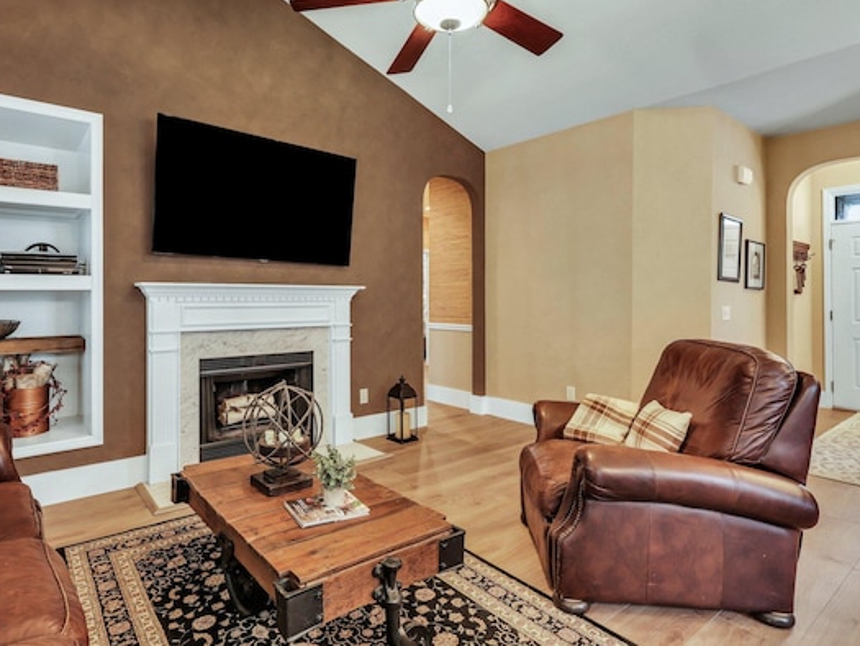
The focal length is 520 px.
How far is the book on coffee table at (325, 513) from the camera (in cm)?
178.2
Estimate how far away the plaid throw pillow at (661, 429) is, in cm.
227.5
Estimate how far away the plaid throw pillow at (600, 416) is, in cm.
260.4
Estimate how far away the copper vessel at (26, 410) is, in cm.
292.6
